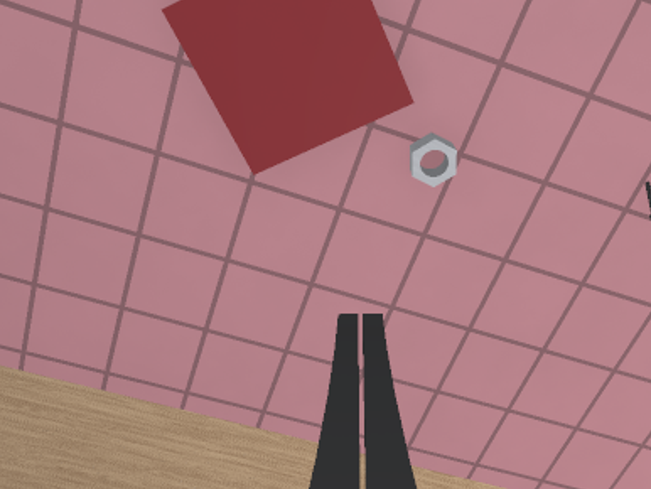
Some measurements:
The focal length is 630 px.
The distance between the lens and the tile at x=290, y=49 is 0.339m.
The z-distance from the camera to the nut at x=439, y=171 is 0.372m.
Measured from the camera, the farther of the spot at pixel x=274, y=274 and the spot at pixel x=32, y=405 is the spot at pixel x=32, y=405.
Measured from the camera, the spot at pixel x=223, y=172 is 0.381m away.
